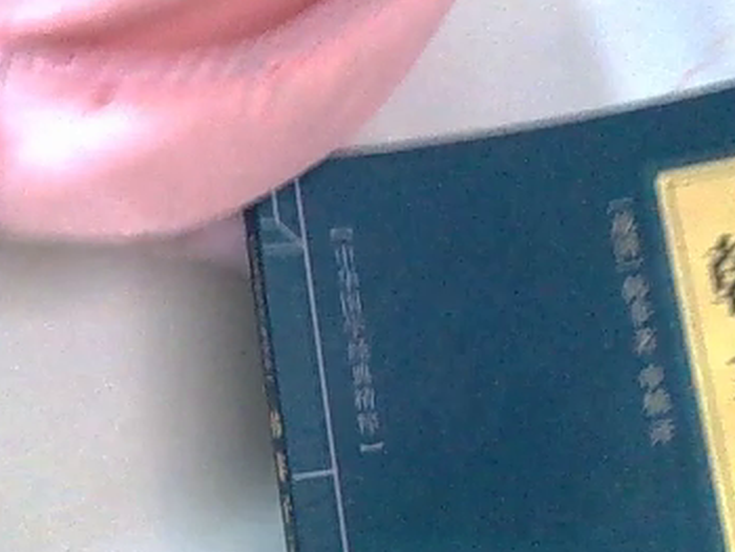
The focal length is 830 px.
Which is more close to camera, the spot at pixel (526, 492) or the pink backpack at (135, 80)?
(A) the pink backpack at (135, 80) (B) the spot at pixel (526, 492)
A
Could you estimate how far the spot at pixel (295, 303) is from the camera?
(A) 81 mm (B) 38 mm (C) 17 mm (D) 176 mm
D
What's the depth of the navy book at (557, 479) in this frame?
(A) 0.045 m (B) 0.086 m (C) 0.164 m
C
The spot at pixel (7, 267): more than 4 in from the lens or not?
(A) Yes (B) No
A
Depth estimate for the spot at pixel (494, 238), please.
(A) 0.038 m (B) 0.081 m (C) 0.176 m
C
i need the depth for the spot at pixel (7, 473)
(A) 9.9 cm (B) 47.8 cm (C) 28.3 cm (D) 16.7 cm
D
